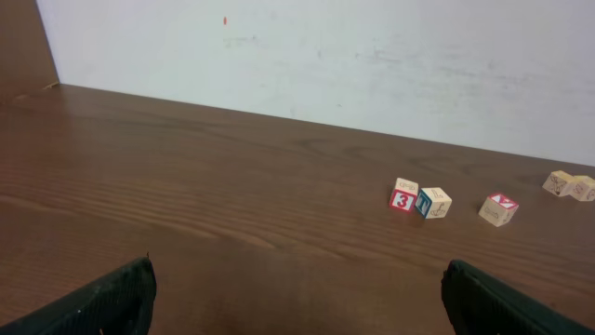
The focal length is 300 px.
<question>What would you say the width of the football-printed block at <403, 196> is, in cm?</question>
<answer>3 cm.</answer>
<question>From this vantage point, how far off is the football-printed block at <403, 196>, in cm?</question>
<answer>39 cm.</answer>
